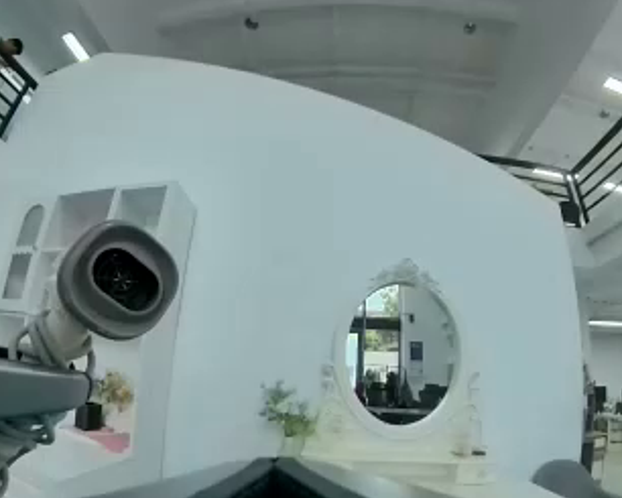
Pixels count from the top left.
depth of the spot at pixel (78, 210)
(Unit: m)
about 1.34 m

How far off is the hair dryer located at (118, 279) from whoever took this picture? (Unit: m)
about 0.15 m

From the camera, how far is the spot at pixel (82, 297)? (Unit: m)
about 0.13 m

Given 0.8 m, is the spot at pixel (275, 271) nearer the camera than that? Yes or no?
no

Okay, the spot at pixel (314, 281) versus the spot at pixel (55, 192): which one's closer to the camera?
the spot at pixel (314, 281)

